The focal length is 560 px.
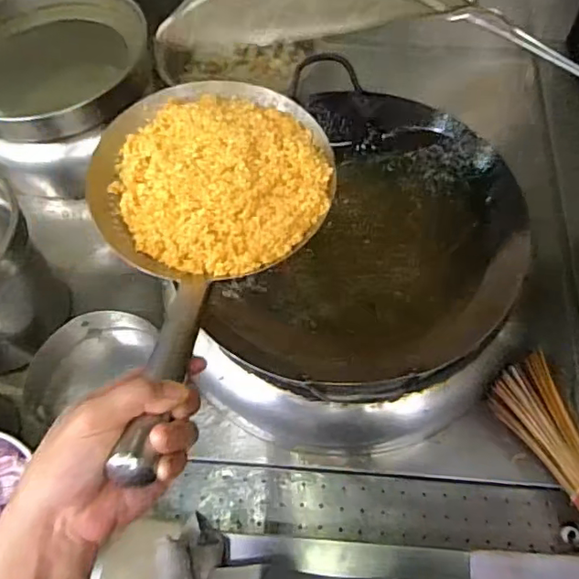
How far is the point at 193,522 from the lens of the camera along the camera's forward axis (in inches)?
25.28

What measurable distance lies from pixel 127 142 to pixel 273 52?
0.584 m

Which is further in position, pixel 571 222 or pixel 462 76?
pixel 462 76

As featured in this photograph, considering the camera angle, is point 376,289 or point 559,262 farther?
point 559,262

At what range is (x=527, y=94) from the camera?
3.289ft

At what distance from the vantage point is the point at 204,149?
0.561 m

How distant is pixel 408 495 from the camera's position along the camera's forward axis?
69.7 cm

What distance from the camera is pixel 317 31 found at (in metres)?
0.363

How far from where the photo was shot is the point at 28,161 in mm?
1015

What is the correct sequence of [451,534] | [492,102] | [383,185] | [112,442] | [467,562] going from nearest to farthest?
[112,442]
[467,562]
[451,534]
[383,185]
[492,102]

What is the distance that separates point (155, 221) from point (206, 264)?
6.8 cm

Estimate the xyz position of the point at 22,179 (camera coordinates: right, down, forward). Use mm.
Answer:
(-465, -194, 1022)

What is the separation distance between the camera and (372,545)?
637 mm

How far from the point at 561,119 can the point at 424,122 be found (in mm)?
349

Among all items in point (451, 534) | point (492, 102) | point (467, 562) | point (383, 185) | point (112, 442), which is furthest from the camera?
point (492, 102)

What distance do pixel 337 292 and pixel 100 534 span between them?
0.415 m

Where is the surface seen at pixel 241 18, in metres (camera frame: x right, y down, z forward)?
(-0.031, -0.177, 0.365)

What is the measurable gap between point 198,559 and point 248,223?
0.363 m

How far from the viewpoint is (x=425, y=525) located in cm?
67.1

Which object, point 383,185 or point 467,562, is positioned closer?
point 467,562

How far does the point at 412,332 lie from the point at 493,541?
0.893ft

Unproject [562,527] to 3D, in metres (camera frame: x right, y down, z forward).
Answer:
(0.334, 0.290, 0.660)

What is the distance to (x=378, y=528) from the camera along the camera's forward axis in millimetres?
679
